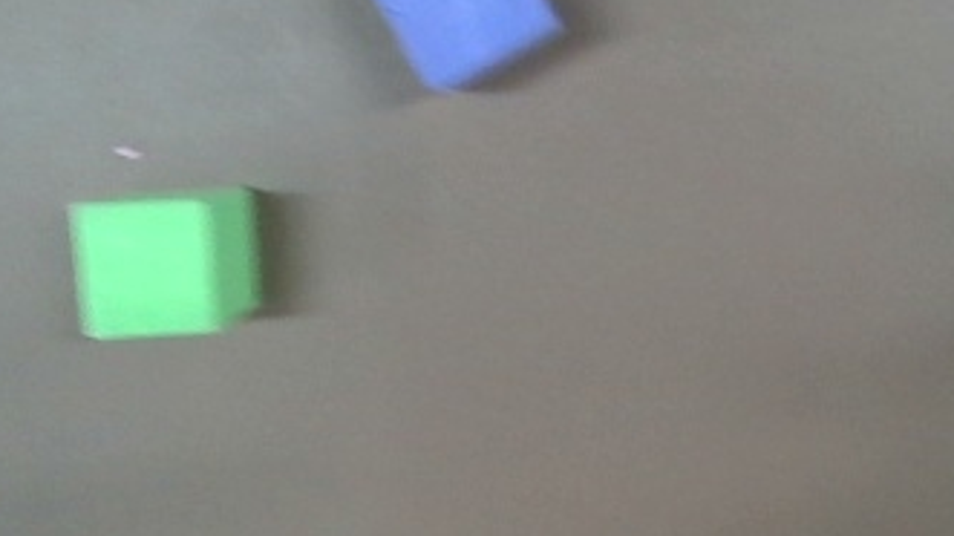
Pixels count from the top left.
If this image loads line by line from the bottom up, which of the purple block @ (465, 7) or the green cube @ (165, 263) appears on screen first?

The green cube.

Looking from the camera, where would a wedge on the green cube @ (165, 263) stop it from drifting sideways into the purple block @ (465, 7), left or right?

Right.

Suppose the picture is drawn on a screen starting at its bottom row. Which shows up first, the purple block @ (465, 7) or the green cube @ (165, 263)?

The green cube.

If we want the green cube @ (165, 263) and the purple block @ (465, 7) less likely to touch, which way should the green cube @ (165, 263) be nudged sideways in the picture, right or left?

Left.

